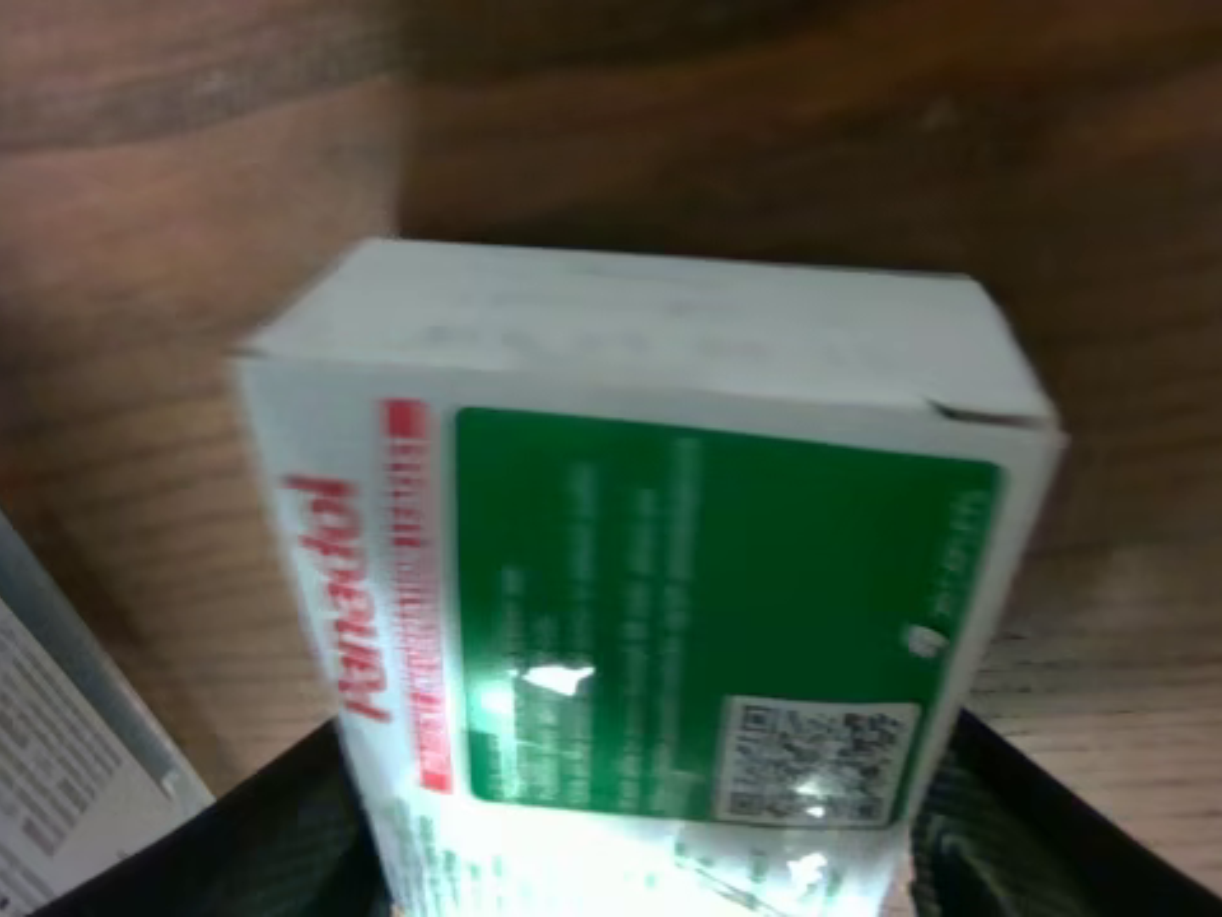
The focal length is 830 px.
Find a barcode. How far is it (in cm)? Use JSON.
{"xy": [813, 755], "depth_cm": 6.3}
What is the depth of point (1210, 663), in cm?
8.3
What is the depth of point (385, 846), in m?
0.07
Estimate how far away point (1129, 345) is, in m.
0.07
